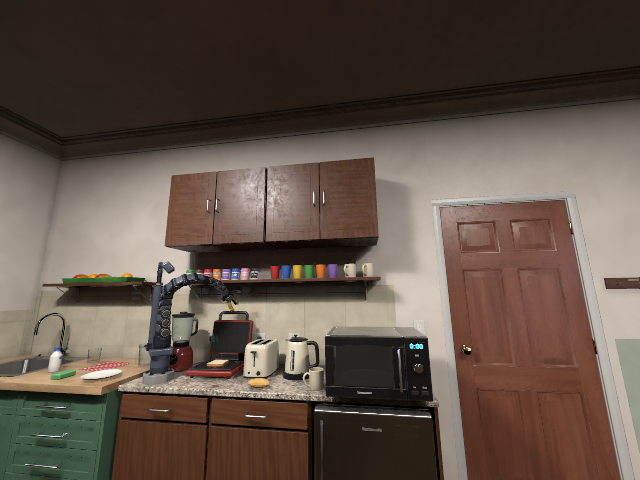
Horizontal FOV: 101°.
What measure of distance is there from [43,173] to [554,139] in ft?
14.093

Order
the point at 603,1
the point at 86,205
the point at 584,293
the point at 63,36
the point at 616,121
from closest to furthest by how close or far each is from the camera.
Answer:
the point at 603,1, the point at 63,36, the point at 584,293, the point at 616,121, the point at 86,205

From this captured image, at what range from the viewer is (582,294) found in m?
1.727

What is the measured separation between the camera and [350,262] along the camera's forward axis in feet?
6.531

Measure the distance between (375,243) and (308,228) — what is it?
1.646ft

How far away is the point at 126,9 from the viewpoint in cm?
140.5

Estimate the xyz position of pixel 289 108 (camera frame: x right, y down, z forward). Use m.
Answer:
(-0.249, -1.074, 2.175)

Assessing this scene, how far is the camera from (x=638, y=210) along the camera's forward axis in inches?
69.00

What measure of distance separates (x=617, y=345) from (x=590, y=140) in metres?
1.376

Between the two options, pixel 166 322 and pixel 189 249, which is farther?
pixel 189 249

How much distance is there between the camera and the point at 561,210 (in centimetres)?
184.2

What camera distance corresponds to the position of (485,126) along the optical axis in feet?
6.634

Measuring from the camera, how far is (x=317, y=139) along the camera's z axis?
2.229 m

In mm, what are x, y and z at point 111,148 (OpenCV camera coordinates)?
(-1979, -868, 2527)

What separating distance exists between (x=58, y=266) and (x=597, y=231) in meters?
4.261

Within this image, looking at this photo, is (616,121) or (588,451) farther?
(616,121)

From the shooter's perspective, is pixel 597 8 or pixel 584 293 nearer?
pixel 597 8

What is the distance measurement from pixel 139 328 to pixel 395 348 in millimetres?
2040

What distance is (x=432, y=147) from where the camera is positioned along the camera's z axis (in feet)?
6.750

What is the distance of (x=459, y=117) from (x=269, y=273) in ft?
6.244

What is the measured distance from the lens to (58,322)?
229.0cm

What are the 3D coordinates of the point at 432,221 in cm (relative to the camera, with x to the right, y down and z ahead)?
(82.4, -13.6, 195.1)

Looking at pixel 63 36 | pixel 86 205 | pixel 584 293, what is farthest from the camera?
pixel 86 205
